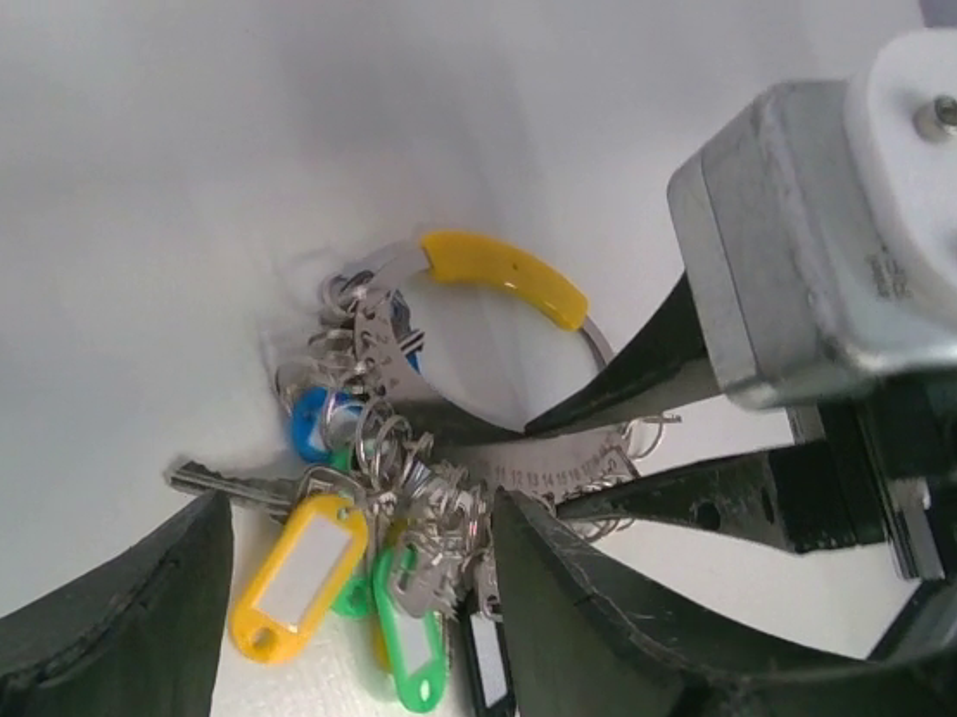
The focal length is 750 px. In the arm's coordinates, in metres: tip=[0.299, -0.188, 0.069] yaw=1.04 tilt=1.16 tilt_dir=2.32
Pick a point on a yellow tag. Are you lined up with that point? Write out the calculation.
Yellow tag: pixel (297, 583)
Going straight down, the gripper lands at: (237, 522)
Gap right in the picture ≈ 0.018 m
Gap up in the picture ≈ -0.016 m
Picture right, in the arm's axes = (cos(yaw), sin(yaw)) = (cos(1.04), sin(1.04)) = (0.506, 0.862)
Picture up, in the arm's axes = (-sin(yaw), cos(yaw)) = (-0.862, 0.506)
Move = gap right × picture right + gap up × picture up = 0.018 × (0.506, 0.862) + (-0.016) × (-0.862, 0.506) = (0.023, 0.007) m
Goal = tip + move = (0.299, -0.188) + (0.023, 0.007) = (0.322, -0.181) m
Distance to move = √(0.023² + 0.007²) = 0.024 m
Lined up (within 0.02 m)? 0.024 ≥ 0.02, so no
